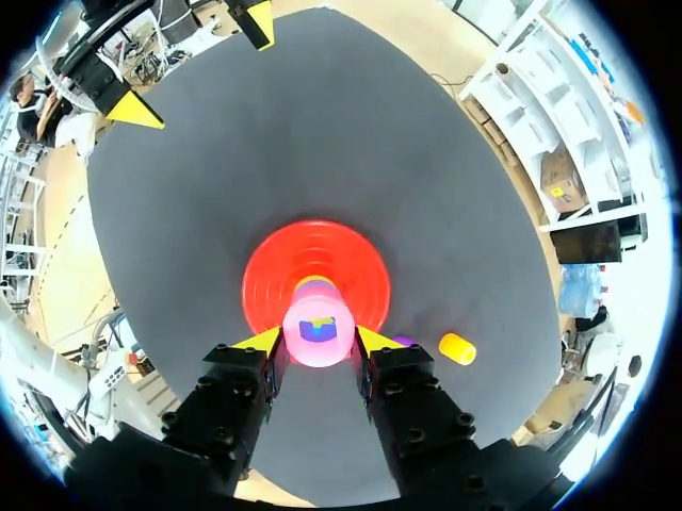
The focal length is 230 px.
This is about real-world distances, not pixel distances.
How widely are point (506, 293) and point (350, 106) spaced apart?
1.245 feet

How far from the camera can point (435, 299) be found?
0.270 meters

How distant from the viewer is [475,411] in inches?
10.44

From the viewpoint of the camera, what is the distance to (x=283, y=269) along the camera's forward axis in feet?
0.778

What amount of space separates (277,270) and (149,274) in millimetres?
203

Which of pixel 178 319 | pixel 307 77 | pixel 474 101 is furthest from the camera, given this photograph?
pixel 474 101

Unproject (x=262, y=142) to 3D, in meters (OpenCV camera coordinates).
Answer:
(-0.086, -0.141, 0.267)

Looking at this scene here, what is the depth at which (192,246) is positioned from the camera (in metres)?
0.255

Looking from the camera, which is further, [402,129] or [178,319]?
[402,129]

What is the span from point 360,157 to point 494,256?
0.826ft

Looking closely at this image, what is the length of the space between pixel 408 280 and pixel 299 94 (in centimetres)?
30.3

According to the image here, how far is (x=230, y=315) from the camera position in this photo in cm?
25.4

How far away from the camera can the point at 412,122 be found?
11.02 inches

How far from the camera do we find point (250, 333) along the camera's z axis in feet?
0.835

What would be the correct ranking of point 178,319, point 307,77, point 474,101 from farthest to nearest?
point 474,101 > point 307,77 > point 178,319

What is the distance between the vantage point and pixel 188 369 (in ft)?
0.805

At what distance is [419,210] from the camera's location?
0.899 feet

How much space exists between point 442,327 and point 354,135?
0.288 metres

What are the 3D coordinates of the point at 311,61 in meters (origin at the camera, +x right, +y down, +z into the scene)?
(-0.026, -0.311, 0.277)

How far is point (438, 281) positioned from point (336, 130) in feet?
0.799

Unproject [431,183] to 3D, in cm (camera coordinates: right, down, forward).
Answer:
(14.2, -8.9, 27.7)

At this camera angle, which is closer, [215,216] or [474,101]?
[215,216]
